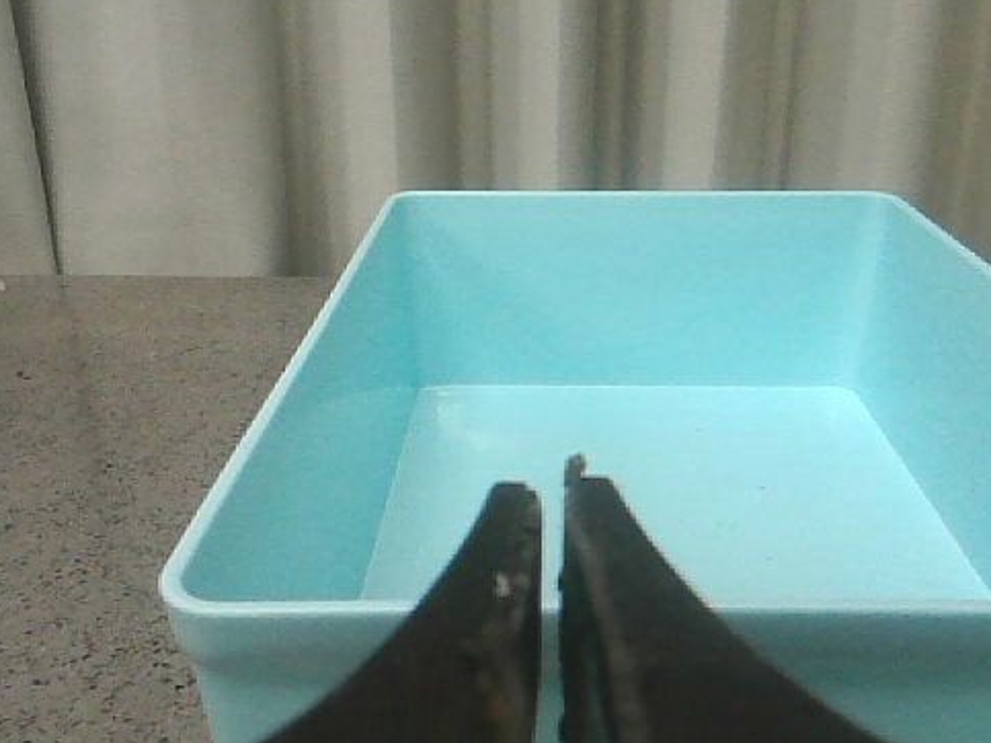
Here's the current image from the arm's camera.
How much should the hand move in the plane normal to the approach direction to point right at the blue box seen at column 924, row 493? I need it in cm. The in-plane displacement from the gripper axis to the blue box seen at column 924, row 493 amounts to 15.5 centimeters right and 13.9 centimeters down.
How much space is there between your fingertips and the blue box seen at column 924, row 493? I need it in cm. The distance from the fingertips to the blue box is 33.2 centimeters.
